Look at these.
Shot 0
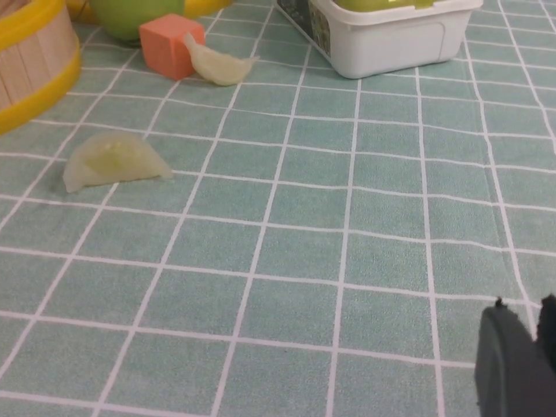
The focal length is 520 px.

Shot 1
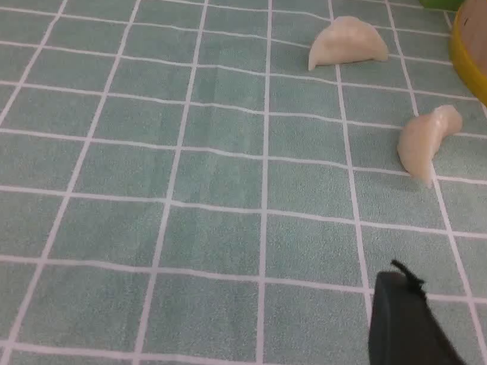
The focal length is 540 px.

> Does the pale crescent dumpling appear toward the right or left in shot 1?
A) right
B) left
A
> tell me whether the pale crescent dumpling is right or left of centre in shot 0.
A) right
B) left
B
